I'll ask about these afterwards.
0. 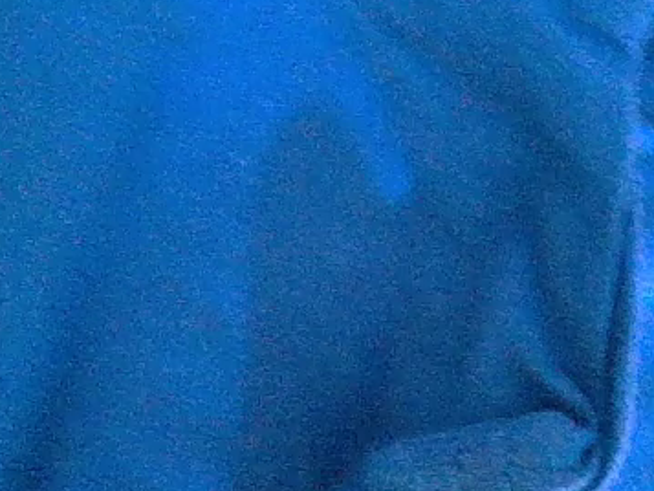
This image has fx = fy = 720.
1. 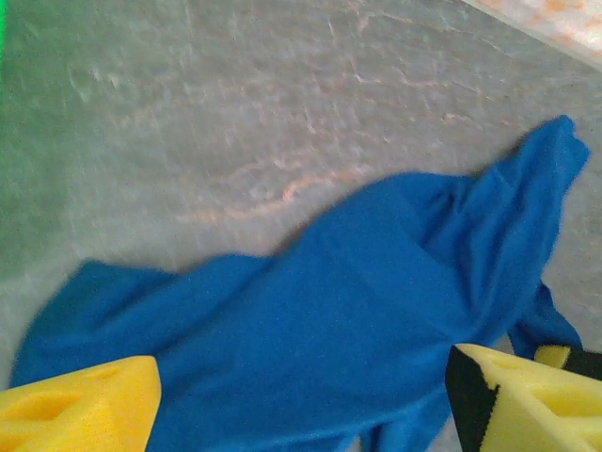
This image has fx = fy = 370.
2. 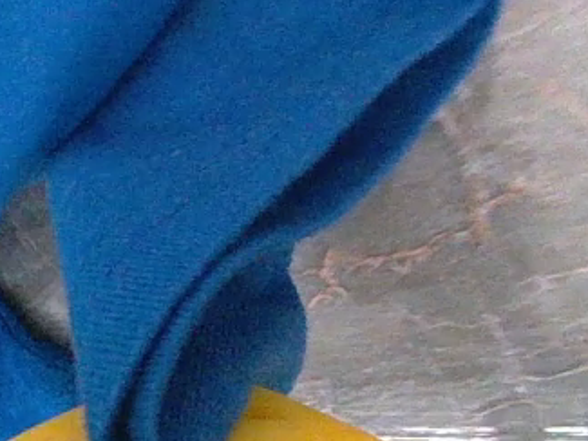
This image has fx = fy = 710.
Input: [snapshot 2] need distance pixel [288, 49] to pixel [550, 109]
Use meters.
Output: 0.062 meters
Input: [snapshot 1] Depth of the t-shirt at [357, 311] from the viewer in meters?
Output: 0.324 meters
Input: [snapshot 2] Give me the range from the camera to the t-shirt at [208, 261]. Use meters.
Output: 0.066 meters
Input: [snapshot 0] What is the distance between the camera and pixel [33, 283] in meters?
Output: 0.109 meters
